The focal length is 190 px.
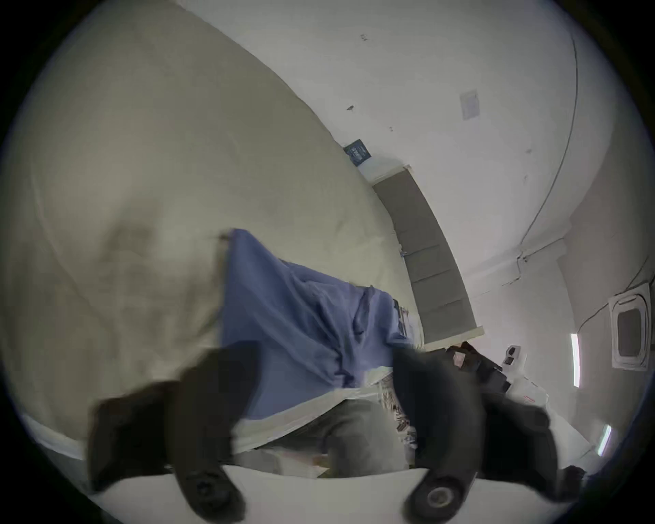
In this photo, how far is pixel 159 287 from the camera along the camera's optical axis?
106 mm

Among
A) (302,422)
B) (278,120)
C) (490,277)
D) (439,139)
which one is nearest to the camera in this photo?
(302,422)

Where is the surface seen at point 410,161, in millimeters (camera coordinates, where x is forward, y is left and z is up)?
(1256, -627, 769)

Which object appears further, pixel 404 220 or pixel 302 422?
pixel 404 220

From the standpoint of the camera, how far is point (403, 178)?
1.216 m

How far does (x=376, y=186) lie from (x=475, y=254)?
10.339 feet

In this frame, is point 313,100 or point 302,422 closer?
point 302,422

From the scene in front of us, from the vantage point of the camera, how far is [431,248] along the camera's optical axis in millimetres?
973

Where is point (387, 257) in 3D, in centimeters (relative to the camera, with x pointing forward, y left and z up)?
(76.3, -24.2, 2.1)

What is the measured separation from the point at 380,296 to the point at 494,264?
4.889 meters

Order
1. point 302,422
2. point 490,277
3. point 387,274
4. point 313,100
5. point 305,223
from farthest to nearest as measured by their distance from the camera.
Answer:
1. point 490,277
2. point 313,100
3. point 387,274
4. point 305,223
5. point 302,422

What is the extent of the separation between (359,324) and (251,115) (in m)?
0.444

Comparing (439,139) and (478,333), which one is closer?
(478,333)

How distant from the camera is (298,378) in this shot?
0.613 feet

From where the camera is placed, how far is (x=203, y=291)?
139mm

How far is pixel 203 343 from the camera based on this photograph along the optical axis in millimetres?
123

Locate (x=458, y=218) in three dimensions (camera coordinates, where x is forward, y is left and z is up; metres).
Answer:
(1.963, -1.584, 0.541)

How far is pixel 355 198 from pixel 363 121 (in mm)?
667

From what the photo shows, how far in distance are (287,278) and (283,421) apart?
15.9 centimetres

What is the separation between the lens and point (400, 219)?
112.3 centimetres

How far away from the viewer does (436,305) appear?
0.867 m

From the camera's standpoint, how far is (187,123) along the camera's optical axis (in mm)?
152

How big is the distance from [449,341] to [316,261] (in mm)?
862
